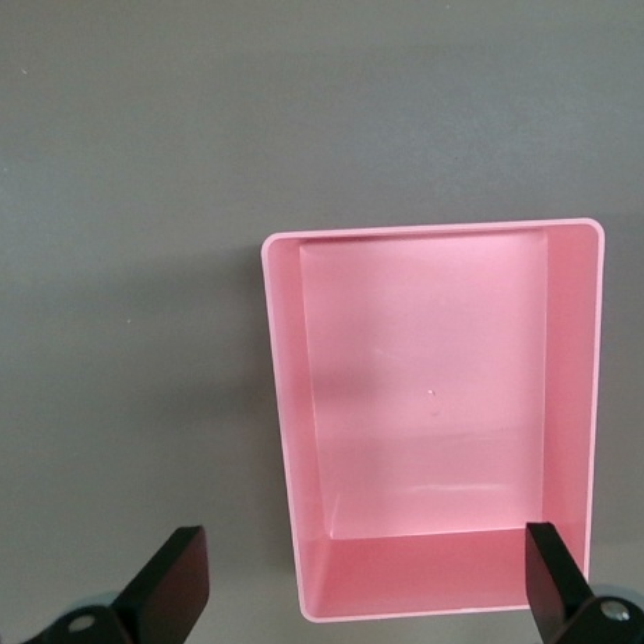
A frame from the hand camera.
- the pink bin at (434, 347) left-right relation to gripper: right
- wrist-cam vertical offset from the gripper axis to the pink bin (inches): 0.4 up
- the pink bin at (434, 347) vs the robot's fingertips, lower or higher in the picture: higher
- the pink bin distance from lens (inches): 19.5
